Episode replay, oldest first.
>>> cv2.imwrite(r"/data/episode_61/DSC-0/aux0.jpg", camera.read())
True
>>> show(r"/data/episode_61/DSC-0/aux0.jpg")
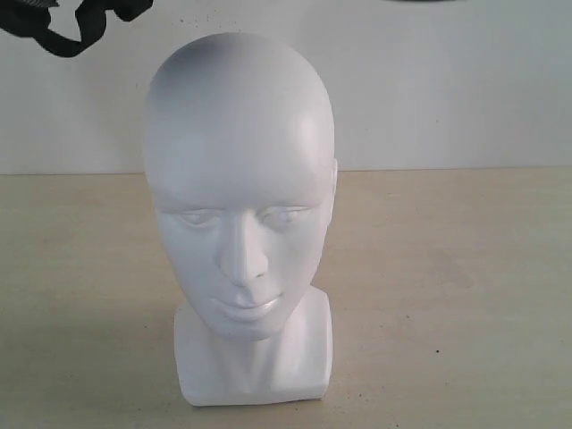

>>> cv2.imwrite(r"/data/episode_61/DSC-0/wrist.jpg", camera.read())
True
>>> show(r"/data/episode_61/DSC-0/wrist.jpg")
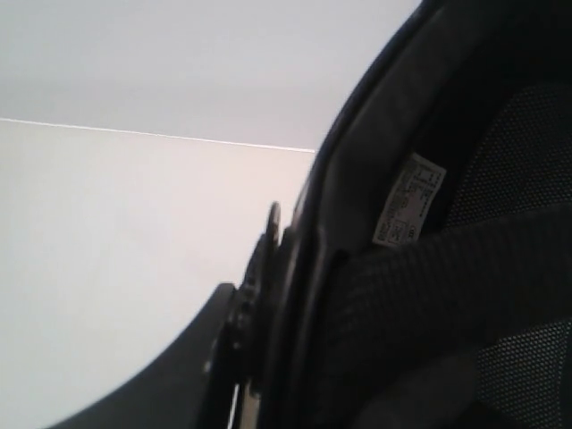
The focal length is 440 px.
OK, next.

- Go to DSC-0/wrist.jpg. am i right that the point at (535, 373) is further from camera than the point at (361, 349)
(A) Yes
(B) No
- A
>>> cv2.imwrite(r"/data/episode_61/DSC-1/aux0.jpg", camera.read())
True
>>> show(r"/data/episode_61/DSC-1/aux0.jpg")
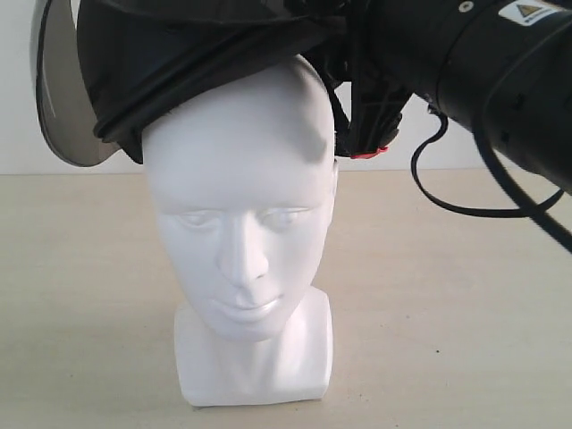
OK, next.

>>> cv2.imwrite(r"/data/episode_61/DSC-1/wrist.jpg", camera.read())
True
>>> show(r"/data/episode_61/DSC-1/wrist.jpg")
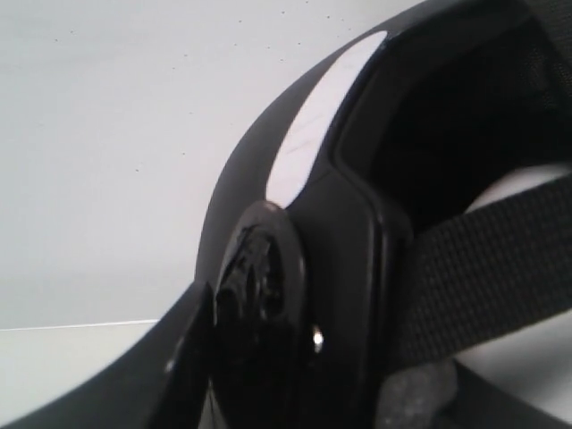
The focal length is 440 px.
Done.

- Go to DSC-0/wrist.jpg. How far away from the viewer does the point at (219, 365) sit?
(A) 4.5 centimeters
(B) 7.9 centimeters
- B
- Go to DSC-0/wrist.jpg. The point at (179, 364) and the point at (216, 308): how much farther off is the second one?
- 2.2 centimeters
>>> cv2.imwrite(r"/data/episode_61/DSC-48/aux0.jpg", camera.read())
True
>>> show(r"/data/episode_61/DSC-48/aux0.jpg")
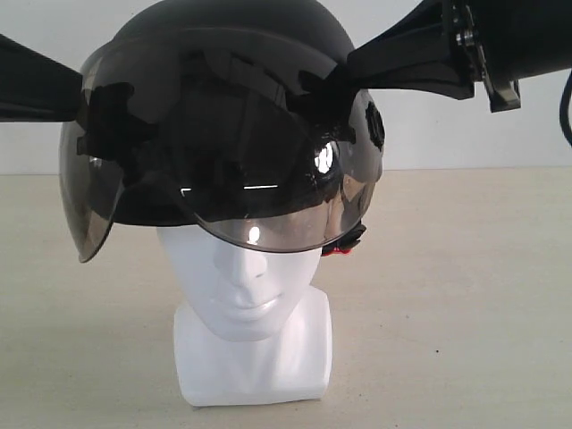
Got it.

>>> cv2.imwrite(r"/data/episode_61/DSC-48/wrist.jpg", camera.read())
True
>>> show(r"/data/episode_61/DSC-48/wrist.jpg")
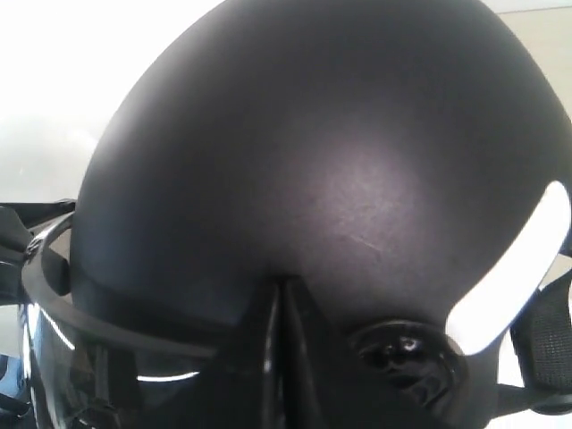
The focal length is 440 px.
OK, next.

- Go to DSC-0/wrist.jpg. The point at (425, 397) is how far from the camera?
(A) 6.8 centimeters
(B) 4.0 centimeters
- A
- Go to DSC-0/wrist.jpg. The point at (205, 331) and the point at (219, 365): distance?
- 1.1 centimeters
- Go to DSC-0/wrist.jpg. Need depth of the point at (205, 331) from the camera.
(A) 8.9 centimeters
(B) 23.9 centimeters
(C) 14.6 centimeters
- A
